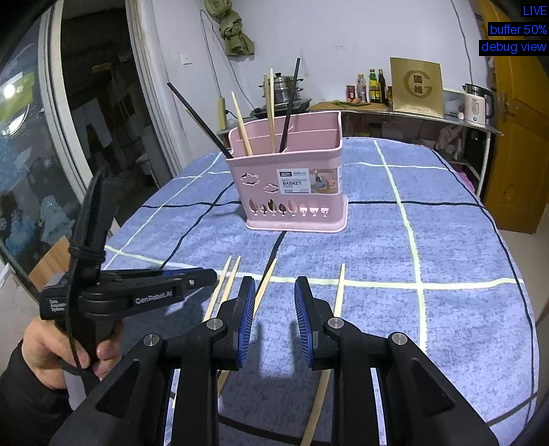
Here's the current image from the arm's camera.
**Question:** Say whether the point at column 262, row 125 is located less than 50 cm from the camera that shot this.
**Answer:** yes

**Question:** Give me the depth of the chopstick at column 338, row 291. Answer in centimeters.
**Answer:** 19.3 cm

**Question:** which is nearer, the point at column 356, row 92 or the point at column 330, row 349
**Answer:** the point at column 330, row 349

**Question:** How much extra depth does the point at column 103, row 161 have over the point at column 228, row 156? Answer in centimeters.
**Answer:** 203.0 cm

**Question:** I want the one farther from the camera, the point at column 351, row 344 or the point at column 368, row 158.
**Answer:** the point at column 368, row 158

